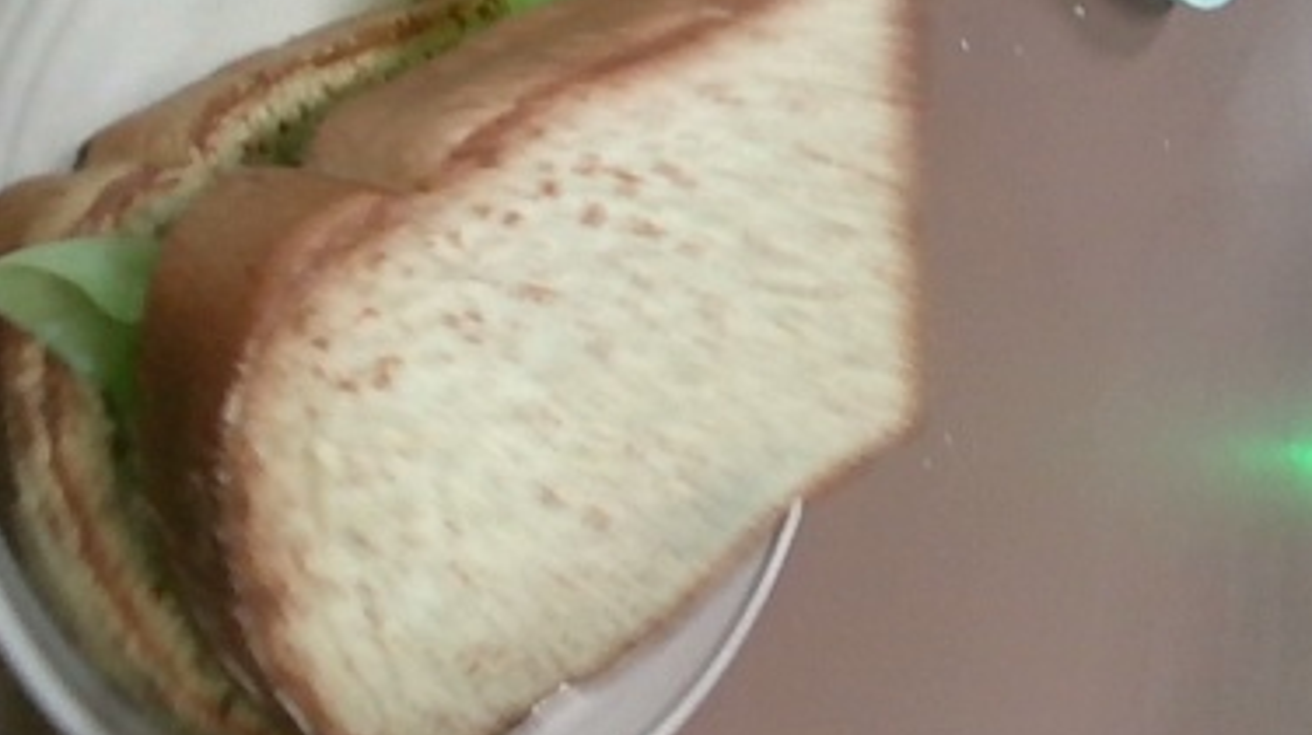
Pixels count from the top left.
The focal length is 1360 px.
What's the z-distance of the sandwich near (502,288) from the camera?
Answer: approx. 19.1 centimetres
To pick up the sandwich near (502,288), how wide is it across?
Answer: approx. 15.9 centimetres
